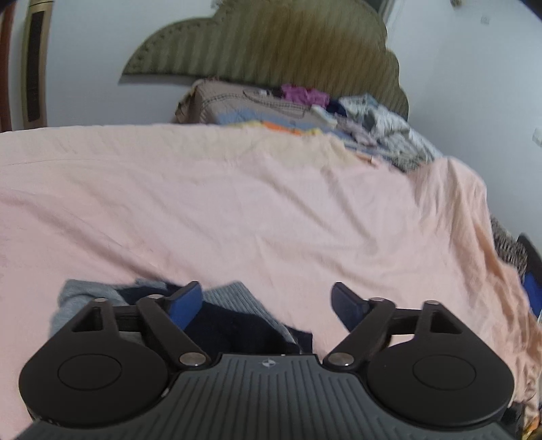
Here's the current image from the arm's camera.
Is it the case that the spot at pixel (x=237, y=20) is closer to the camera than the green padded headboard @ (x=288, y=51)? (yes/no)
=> Yes.
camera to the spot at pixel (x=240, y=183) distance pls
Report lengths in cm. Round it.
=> 40 cm.
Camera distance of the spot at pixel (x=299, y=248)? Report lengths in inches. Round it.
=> 13 in.
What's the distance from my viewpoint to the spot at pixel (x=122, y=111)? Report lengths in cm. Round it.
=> 103 cm.
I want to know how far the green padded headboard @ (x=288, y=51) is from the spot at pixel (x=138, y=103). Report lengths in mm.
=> 826 mm.
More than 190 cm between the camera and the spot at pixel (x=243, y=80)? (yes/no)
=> No.
